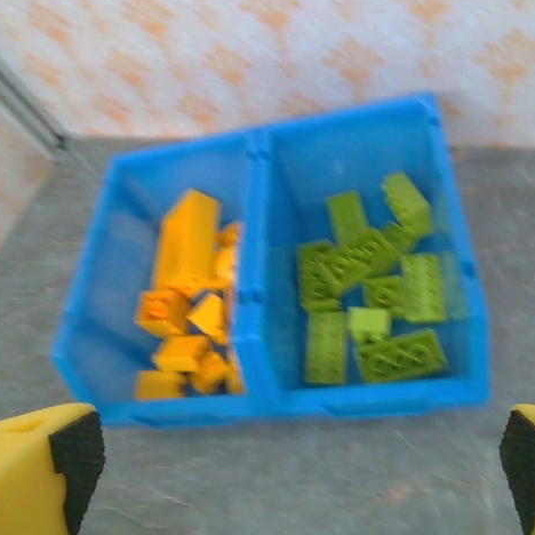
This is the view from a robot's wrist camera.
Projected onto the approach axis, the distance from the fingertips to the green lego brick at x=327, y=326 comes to 256 mm.
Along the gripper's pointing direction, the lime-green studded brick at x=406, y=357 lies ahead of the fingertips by 212 mm.
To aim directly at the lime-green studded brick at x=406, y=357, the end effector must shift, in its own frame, down.
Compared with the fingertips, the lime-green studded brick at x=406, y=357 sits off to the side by 83 mm right.
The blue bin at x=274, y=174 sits 311 mm from the gripper's fingertips.
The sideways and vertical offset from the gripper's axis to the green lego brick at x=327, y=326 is 23 mm right and 153 mm down.
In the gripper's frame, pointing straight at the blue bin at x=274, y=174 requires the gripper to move down.
